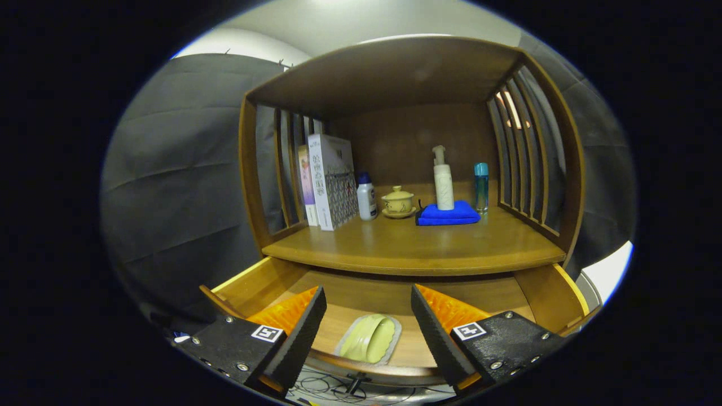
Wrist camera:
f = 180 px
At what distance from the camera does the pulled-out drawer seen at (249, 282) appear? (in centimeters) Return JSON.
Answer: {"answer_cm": 26.6}
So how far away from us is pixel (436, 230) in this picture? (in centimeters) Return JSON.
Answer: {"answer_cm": 34.4}
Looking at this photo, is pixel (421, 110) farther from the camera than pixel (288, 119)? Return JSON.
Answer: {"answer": true}
